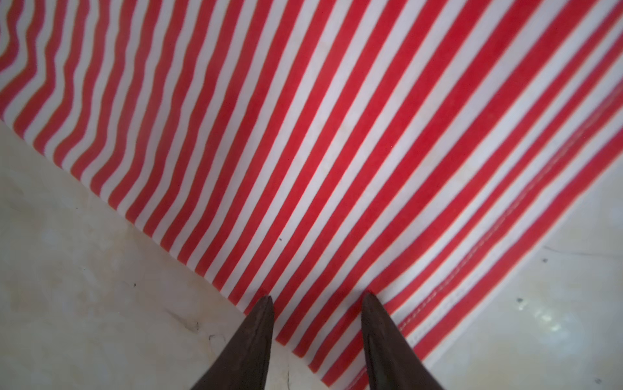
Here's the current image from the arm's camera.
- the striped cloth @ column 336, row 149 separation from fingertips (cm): 6.6
